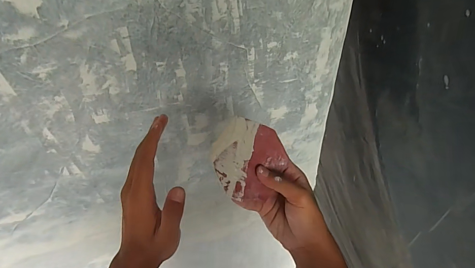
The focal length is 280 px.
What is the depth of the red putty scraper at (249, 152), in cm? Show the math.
Opposite edges: (240, 116), (240, 201)
Physical span ≈ 10.5 cm
Span in the image = 201 − 116 = 85 px
Distance from the camera = focal length × physical span / span in the image = 280 × 10.5 / 85 = 34.6 cm
